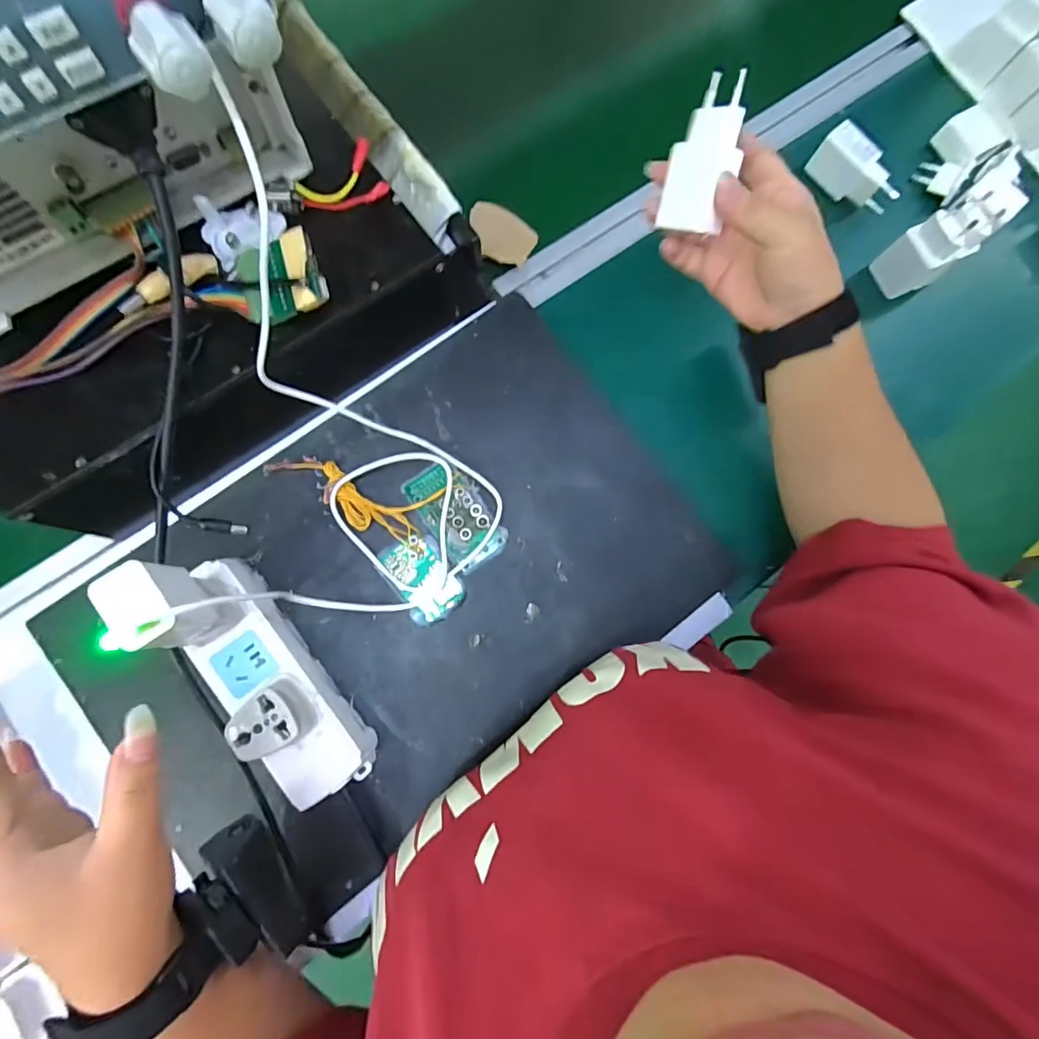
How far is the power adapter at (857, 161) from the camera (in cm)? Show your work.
Edges: (828, 133), (895, 200)
Real size ≈ 8.6 cm
Size in pixels = √((895 − 828)² + (200 − 133)²) = 95 px
Focal length ≈ 500 px
Depth = focal length × real size ÷ size in pixels = 500 × 8.6 ÷ 95 = 45.3 cm
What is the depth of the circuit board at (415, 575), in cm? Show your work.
Edges: (401, 541), (446, 616)
Real size ≈ 6.6 cm
Size in pixels = √((446 − 401)² + (616 − 541)²) = 87 px
Depth = focal length × real size ÷ size in pixels = 500 × 6.6 ÷ 87 = 37.9 cm
